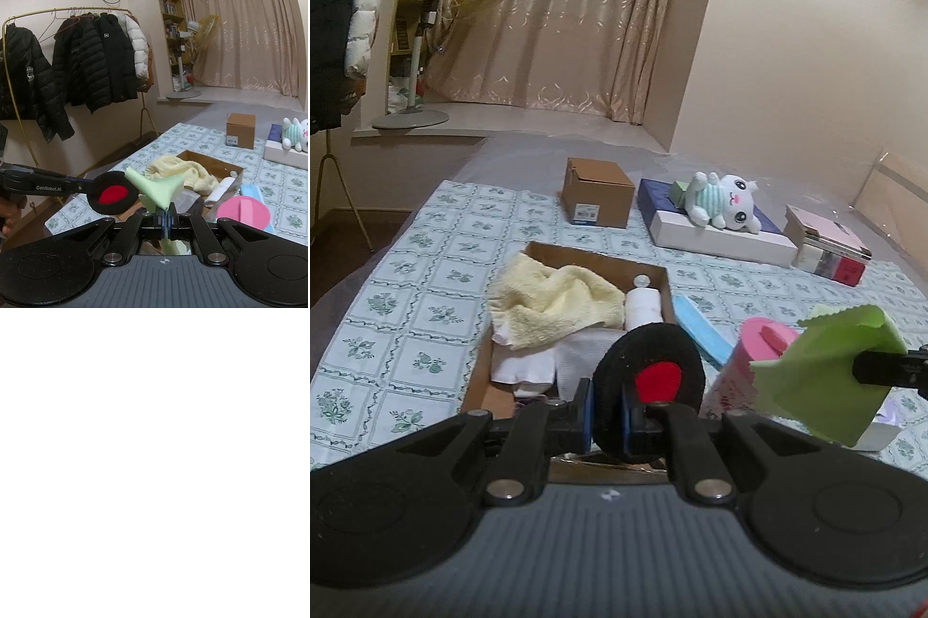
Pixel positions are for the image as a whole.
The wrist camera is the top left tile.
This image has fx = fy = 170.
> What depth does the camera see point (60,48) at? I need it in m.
about 0.991m
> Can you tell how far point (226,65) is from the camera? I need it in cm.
about 190.0cm
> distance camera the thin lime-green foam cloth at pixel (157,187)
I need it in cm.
about 13.2cm
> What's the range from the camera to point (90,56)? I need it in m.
about 0.914m
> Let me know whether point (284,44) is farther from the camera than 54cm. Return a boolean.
true
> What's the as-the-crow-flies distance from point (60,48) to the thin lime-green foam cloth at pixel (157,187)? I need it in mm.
about 1356mm
